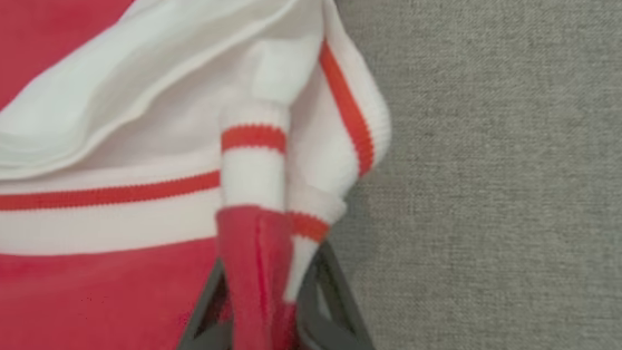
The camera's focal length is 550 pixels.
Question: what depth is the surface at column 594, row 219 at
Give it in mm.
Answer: 155

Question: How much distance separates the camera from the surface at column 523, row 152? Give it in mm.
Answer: 163

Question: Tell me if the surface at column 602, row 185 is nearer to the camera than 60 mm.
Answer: no

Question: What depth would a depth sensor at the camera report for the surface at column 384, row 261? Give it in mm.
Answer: 156

